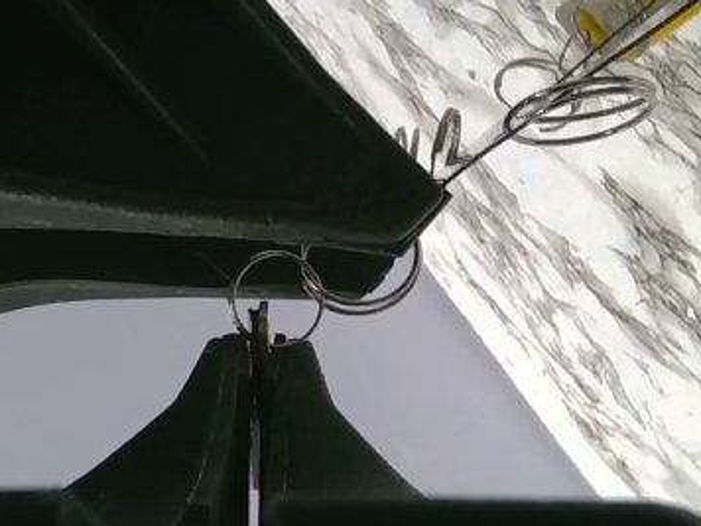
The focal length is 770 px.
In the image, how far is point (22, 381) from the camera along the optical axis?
0.68m

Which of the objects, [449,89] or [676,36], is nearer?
[676,36]

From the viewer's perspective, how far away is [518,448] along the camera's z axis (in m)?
0.72

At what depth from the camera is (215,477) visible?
80mm

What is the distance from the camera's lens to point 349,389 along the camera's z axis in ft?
2.36

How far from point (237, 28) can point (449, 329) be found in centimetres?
63.8

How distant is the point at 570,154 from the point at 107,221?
362 millimetres

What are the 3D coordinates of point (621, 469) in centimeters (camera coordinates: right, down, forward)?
(21.4, 16.4, 62.6)

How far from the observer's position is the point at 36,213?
0.12m

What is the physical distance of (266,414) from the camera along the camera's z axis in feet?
0.34

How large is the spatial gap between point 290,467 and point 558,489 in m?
0.69

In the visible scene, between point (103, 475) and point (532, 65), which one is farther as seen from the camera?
point (532, 65)

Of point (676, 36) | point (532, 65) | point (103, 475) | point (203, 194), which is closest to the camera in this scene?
point (103, 475)

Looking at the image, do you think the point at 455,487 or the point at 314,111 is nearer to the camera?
the point at 314,111

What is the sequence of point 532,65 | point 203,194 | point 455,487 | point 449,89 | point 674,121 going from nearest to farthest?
1. point 203,194
2. point 674,121
3. point 532,65
4. point 449,89
5. point 455,487

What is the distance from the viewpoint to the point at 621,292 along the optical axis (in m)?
0.47

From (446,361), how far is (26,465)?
39.2 cm

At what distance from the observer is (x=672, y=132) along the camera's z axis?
360mm

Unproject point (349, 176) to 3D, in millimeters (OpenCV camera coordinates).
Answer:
(0, -14, 127)

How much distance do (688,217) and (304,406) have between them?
13.06 inches

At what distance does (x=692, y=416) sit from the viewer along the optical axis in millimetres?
489

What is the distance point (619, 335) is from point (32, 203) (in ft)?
1.50

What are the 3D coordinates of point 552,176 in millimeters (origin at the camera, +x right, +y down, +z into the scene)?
(119, -51, 464)
